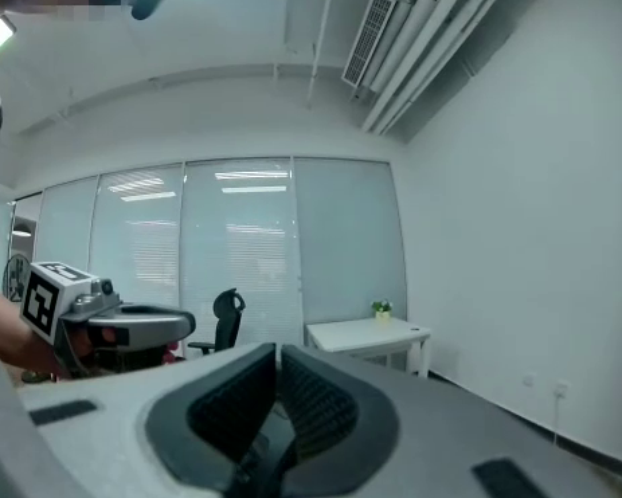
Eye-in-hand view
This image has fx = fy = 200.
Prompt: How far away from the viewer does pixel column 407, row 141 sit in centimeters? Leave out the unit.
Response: 209

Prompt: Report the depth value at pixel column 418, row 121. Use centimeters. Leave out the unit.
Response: 185

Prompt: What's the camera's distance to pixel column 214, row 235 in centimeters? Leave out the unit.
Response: 169

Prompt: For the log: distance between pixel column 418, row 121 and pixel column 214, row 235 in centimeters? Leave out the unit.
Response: 239

